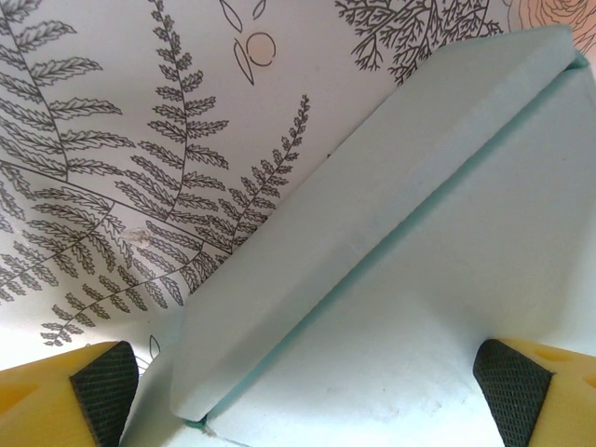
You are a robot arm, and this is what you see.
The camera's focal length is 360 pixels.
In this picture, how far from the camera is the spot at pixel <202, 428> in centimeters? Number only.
7.1
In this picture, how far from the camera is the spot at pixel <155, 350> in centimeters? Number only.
11.3
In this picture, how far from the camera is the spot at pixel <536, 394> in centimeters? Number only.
7.2
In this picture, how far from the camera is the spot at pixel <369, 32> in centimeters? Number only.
9.1
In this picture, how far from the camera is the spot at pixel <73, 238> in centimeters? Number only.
9.3
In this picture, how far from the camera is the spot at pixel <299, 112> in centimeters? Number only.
9.5
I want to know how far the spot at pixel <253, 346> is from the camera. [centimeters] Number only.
6.7
